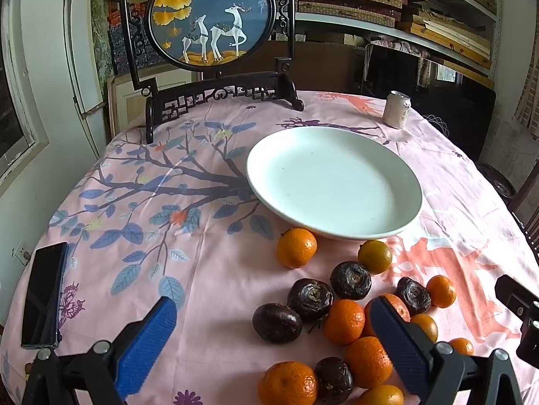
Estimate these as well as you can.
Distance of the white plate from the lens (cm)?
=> The white plate sits about 34cm away.
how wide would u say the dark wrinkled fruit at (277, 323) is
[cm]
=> About 4cm across.
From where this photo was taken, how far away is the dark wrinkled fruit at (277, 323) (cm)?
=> The dark wrinkled fruit at (277, 323) sits about 18cm away.
